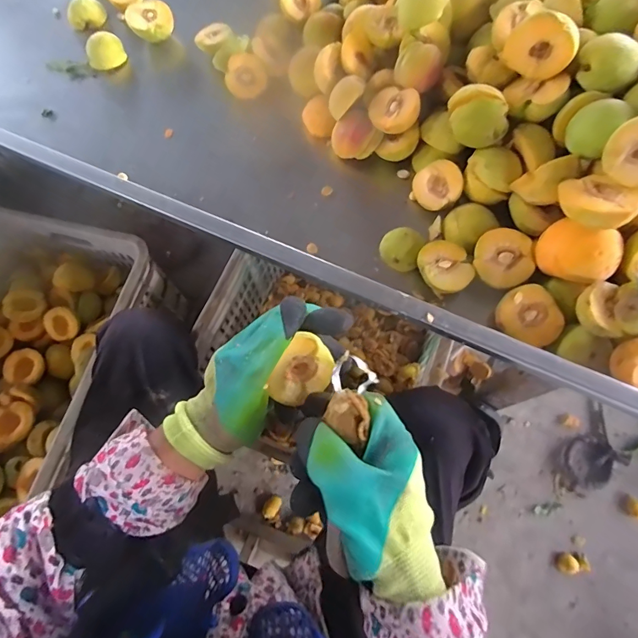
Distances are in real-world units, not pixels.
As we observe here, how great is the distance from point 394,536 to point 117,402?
11.97 inches

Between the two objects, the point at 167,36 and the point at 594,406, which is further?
the point at 594,406

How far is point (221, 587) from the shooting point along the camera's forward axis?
35.0 cm

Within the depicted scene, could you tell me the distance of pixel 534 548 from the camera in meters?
0.77

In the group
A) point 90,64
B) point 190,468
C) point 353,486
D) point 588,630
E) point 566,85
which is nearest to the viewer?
point 353,486

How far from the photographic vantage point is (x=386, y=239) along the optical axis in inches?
19.30

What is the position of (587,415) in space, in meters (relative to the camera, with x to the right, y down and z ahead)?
(0.517, 0.185, 0.813)

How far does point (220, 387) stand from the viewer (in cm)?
29.8

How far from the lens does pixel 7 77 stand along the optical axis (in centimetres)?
63.3

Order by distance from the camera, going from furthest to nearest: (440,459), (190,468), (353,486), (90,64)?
(90,64) > (440,459) > (190,468) > (353,486)

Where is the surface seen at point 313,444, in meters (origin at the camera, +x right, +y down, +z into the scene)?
(-0.004, 0.084, 0.280)

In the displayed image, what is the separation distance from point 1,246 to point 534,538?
1122 millimetres

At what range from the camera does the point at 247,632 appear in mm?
336

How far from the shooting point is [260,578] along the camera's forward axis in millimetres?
383

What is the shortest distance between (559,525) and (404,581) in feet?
2.30

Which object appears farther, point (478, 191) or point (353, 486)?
point (478, 191)

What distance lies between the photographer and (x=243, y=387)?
29.5 cm

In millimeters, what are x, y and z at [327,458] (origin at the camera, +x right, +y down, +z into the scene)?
(5, 90, 270)

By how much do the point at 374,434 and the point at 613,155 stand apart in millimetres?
339

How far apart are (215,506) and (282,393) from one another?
27.4 cm

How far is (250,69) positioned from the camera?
576mm

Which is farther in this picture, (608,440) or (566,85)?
(608,440)

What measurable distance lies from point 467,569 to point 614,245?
12.68 inches
